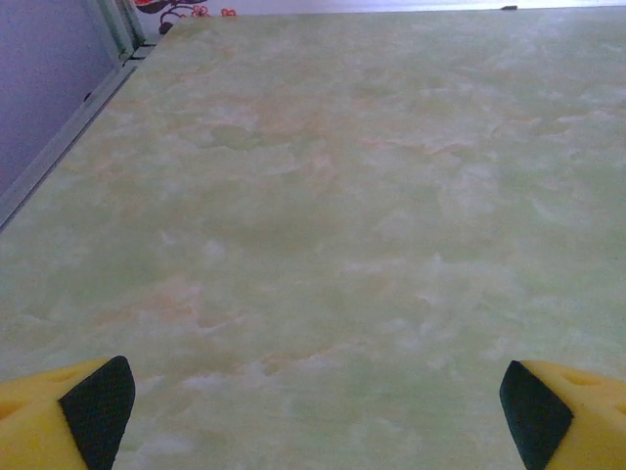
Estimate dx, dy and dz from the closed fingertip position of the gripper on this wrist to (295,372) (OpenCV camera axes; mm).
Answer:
(-8, 28, 65)

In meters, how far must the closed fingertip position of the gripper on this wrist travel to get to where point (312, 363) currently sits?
0.072

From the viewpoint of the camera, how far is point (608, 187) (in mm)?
215

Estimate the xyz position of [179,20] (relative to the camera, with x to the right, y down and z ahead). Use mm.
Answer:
(-145, -233, 415)

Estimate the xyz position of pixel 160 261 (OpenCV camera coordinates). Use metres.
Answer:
(-0.080, 0.014, 0.203)

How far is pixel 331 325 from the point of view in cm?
17.3

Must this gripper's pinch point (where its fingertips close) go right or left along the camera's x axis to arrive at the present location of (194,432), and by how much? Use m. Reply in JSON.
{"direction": "left", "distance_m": 0.047}

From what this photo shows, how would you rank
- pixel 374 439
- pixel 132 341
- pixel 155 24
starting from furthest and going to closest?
pixel 155 24 → pixel 132 341 → pixel 374 439

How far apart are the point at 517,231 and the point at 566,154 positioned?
7.7 cm

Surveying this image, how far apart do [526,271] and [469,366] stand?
0.059 m

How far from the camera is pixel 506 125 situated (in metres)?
0.258

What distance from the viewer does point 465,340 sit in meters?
0.165

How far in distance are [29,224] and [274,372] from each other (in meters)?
0.178

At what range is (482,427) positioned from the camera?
5.61 inches

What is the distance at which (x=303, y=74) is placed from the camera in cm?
31.8

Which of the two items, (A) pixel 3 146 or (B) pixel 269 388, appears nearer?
(B) pixel 269 388

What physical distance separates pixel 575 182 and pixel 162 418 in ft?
0.803

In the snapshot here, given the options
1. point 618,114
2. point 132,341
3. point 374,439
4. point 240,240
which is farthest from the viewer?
point 618,114

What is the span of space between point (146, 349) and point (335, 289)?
0.296 feet

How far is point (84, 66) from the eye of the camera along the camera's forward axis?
0.384 metres

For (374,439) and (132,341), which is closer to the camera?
(374,439)

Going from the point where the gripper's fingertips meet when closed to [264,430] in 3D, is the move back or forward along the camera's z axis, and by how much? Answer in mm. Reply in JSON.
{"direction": "forward", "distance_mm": 52}

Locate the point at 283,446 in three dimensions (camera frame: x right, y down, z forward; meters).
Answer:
(-0.011, 0.079, 0.143)

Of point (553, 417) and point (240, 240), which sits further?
point (240, 240)

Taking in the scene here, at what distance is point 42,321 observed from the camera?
0.605 ft

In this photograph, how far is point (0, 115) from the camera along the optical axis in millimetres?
304
